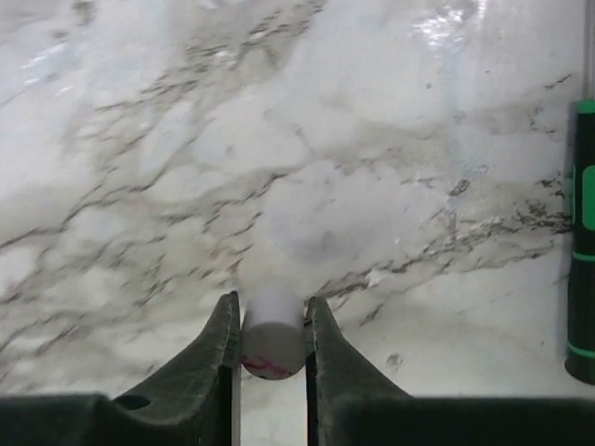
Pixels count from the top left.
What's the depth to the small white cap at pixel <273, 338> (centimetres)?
Approx. 12.8 centimetres

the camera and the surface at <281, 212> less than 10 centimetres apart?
No

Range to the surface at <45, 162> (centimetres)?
Approx. 17.9 centimetres

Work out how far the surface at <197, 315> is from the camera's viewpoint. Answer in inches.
Approx. 7.6 inches

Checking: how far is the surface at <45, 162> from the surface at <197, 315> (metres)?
Approx. 0.080 metres

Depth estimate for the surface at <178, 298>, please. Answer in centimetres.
Approx. 19.2 centimetres

